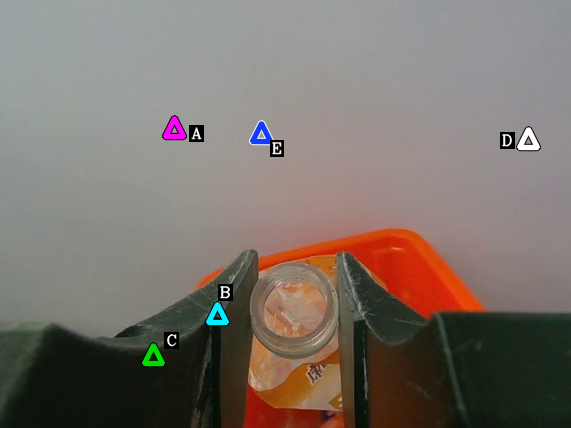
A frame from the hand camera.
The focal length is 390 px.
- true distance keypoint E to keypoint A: 12.2 cm.
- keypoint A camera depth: 54.6 cm.
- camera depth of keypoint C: 5.3 cm.
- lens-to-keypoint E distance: 53.2 cm.
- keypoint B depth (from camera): 8.8 cm.
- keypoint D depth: 48.7 cm.
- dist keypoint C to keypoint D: 56.4 cm.
